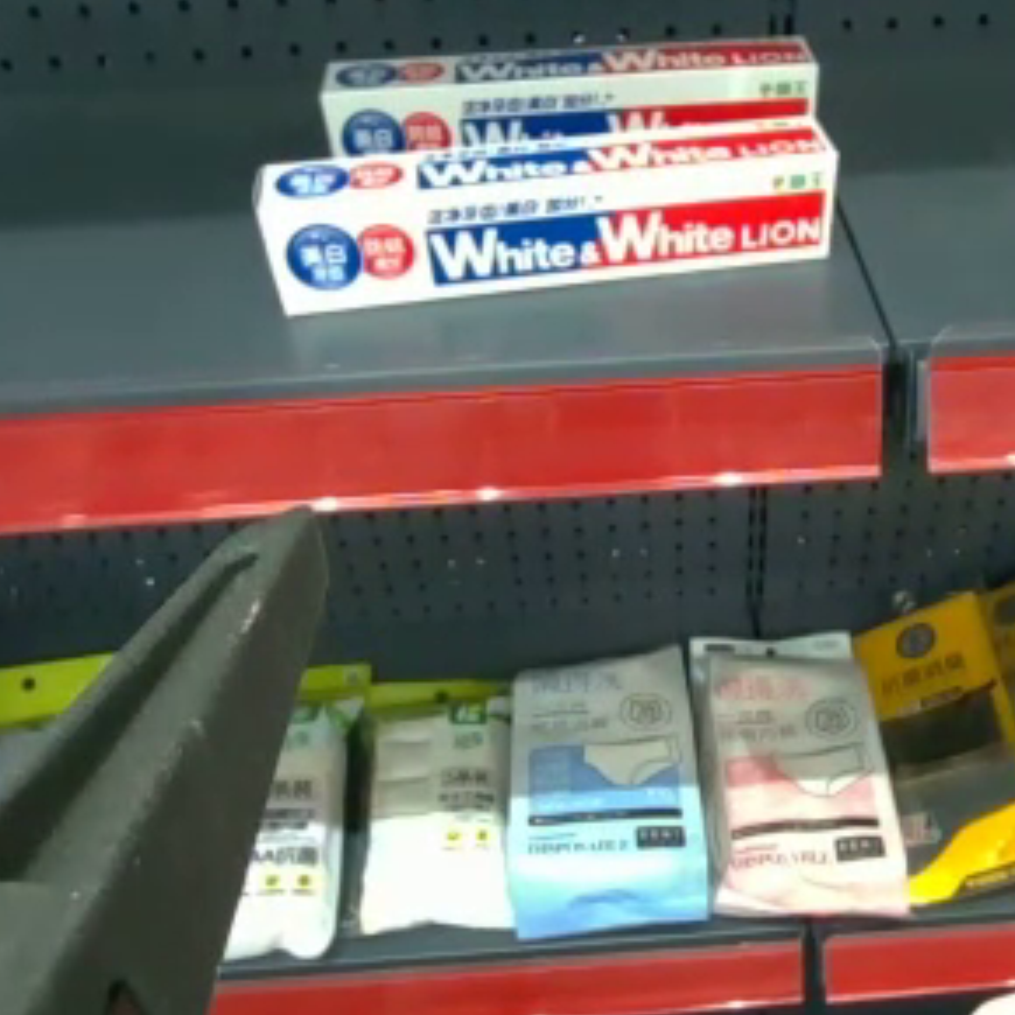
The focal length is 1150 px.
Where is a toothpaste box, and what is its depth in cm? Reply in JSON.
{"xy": [537, 96], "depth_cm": 47.9}
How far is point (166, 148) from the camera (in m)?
0.543
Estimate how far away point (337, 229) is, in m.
0.401
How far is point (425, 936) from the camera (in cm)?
69.5
